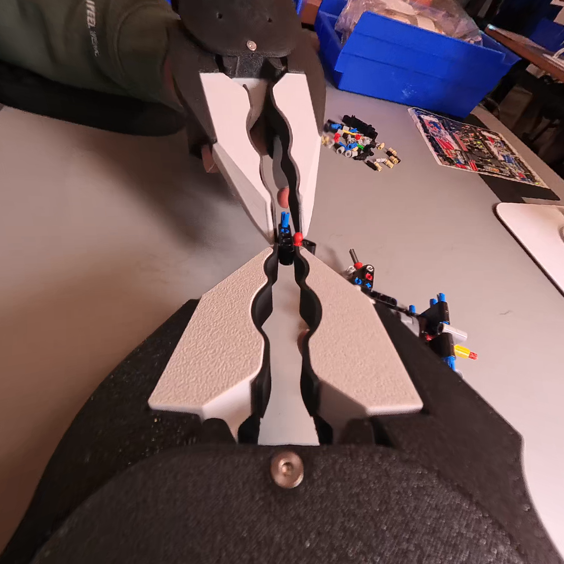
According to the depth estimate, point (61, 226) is twenty centimetres from the camera.
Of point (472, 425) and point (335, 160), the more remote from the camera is point (335, 160).
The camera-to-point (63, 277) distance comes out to eighteen centimetres.
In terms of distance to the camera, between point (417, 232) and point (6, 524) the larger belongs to point (417, 232).
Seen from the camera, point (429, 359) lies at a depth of seven centimetres.
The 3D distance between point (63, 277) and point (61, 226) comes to five centimetres.
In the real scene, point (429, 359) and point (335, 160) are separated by thirty-one centimetres, point to point.
